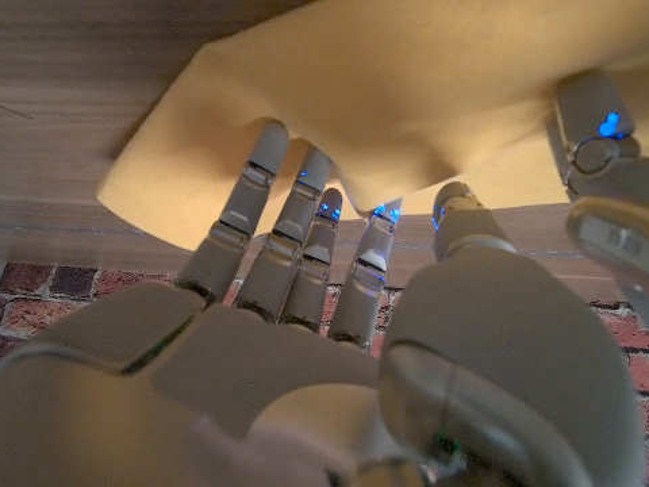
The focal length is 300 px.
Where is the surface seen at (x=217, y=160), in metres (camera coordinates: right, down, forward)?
(-0.053, -0.038, 0.150)

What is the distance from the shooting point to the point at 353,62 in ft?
0.330

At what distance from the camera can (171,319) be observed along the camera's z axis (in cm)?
6.7

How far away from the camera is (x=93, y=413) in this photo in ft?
0.156

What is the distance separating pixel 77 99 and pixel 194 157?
0.185 ft

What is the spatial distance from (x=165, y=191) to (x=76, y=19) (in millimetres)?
82

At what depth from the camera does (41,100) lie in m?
0.147

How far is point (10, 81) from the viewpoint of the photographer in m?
0.136

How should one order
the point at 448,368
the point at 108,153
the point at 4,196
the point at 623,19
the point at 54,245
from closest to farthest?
the point at 448,368 → the point at 623,19 → the point at 108,153 → the point at 4,196 → the point at 54,245

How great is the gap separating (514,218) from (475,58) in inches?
6.61

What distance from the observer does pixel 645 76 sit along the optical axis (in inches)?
4.17

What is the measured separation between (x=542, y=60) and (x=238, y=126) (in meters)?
0.112

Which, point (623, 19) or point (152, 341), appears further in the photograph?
point (623, 19)

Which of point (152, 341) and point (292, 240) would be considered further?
point (292, 240)

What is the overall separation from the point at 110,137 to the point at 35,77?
3.9 cm

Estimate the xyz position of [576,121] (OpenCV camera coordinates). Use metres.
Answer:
(0.082, -0.037, 0.099)

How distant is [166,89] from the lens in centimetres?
13.0

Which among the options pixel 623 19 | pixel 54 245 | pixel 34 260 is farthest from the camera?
pixel 34 260

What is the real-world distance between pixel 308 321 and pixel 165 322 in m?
0.056

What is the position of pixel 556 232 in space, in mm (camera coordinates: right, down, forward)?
(195, -9, 254)

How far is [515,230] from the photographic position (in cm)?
25.6

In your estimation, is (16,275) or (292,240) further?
(16,275)

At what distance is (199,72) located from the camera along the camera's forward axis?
11.6 centimetres
